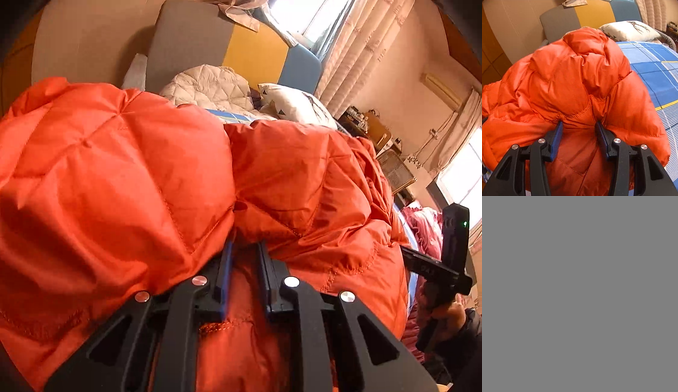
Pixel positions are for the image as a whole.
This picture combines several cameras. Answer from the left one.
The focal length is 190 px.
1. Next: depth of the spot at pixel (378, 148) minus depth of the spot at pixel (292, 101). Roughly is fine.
approximately 1020 mm
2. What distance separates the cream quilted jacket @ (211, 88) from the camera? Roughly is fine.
approximately 671 mm
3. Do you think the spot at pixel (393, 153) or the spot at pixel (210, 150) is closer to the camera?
the spot at pixel (210, 150)
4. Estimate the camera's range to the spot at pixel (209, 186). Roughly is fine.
approximately 91 mm
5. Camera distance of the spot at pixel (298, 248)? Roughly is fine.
approximately 104 mm
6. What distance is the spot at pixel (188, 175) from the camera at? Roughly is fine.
approximately 85 mm
